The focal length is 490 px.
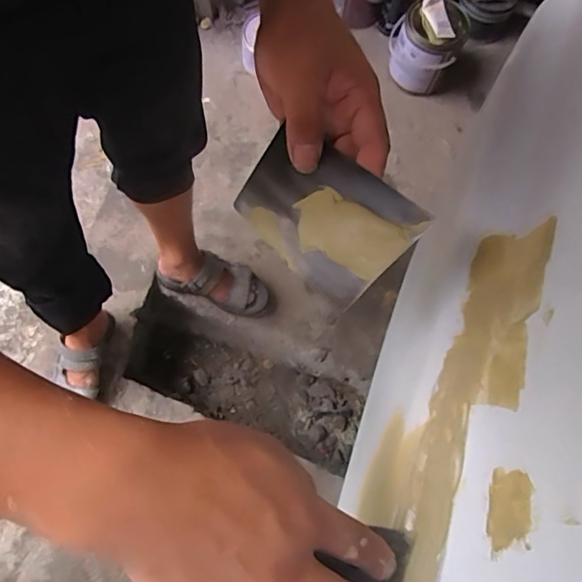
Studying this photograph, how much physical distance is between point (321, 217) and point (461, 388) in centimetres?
13.7

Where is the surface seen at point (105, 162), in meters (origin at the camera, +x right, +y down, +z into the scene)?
(-0.451, -0.310, 1.200)

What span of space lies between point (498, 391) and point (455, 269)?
0.335ft

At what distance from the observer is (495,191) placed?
1.187ft

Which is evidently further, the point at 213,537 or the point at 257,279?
the point at 257,279

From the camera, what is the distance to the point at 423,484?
28.7 centimetres

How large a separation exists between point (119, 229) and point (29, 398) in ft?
3.354

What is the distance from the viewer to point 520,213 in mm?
324

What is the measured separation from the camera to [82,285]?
865 mm

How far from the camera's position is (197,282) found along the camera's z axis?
40.42 inches

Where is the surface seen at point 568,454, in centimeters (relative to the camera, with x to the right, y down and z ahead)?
(12.1, 7.1, 21.3)

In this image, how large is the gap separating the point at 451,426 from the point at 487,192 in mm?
178

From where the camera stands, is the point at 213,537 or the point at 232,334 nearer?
the point at 213,537

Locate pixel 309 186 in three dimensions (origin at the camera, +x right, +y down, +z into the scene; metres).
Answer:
(0.012, -0.067, 0.320)

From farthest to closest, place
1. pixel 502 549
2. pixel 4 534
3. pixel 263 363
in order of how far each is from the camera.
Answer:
pixel 263 363
pixel 4 534
pixel 502 549

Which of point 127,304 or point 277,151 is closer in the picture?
point 277,151

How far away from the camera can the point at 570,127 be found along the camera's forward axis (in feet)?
1.000

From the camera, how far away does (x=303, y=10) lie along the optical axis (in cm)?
29.7

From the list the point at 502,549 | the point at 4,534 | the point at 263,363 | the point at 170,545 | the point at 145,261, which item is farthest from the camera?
the point at 263,363

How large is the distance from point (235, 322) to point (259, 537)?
905 millimetres

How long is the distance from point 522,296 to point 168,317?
3.433 ft

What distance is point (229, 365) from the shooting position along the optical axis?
1.231 metres

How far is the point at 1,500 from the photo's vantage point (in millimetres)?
188
